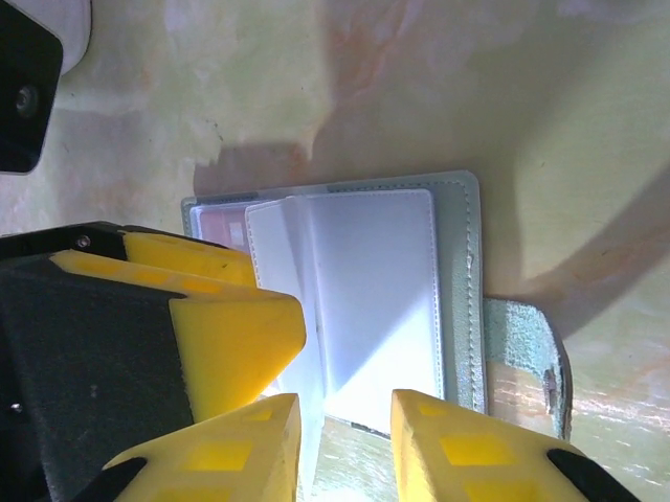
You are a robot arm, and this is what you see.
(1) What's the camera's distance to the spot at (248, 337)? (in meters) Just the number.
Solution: 0.097
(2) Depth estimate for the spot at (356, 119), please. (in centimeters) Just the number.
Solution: 15.0
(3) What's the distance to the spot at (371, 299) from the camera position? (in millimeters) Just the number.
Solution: 151
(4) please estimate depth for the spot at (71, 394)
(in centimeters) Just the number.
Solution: 8.6
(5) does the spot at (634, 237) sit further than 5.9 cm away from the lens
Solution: Yes.
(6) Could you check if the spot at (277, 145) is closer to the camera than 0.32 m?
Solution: Yes.
